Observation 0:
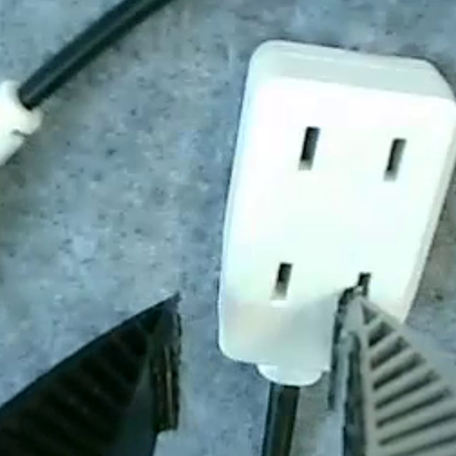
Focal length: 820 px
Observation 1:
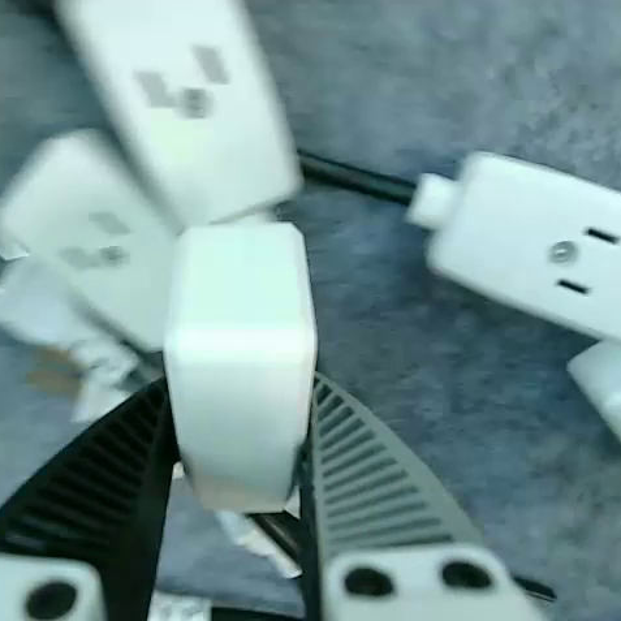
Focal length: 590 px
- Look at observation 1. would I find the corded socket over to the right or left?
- Right
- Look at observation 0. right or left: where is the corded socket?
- Right
